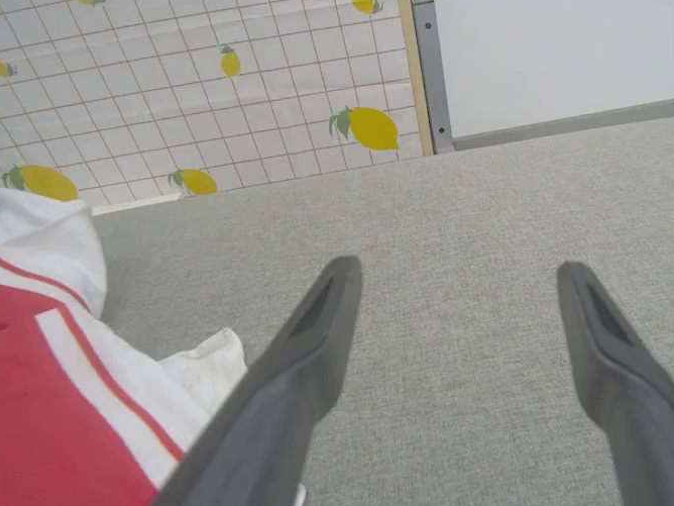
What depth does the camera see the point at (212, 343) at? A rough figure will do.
0.26 metres
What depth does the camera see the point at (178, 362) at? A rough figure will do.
0.26 metres
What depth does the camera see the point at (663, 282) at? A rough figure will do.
0.22 metres
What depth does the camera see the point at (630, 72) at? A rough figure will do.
0.97 metres
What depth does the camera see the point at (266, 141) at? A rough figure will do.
0.93 metres
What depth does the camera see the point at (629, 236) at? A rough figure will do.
0.25 metres
